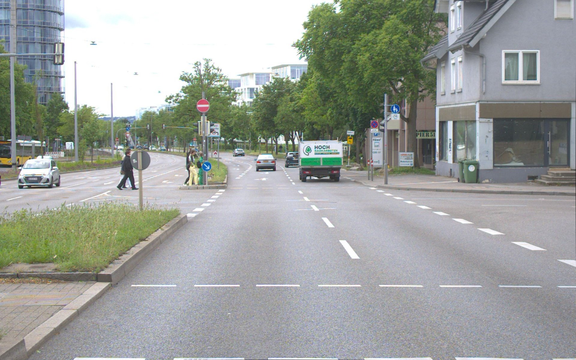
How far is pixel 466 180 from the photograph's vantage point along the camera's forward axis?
158 feet

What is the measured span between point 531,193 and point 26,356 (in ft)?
108

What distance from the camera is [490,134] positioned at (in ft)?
148

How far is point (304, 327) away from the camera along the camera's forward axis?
9.02m

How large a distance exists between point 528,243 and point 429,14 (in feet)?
144

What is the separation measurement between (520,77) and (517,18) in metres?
2.61

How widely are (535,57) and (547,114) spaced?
2557mm

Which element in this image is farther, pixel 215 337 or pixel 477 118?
pixel 477 118

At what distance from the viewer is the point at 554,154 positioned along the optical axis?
45543 mm

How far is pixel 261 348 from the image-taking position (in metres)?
8.05

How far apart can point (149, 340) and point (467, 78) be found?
43424 mm

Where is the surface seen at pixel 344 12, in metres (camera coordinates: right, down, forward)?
(3.66, -10.09, 63.87)

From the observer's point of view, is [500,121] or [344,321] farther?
[500,121]

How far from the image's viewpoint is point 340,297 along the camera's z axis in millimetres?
10939

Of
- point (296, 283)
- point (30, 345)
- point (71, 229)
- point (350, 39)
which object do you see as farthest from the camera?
point (350, 39)

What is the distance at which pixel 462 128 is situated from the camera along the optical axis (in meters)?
51.7

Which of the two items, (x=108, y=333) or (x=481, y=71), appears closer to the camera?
(x=108, y=333)

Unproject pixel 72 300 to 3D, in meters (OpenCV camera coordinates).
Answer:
(-2.10, 1.21, 10.10)

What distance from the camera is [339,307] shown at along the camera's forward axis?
10352mm

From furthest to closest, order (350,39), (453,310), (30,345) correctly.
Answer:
(350,39) > (453,310) > (30,345)

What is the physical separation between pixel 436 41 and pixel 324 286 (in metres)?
50.7

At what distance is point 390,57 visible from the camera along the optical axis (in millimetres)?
60038

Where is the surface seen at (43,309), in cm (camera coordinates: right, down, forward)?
(-226, 123, 961)
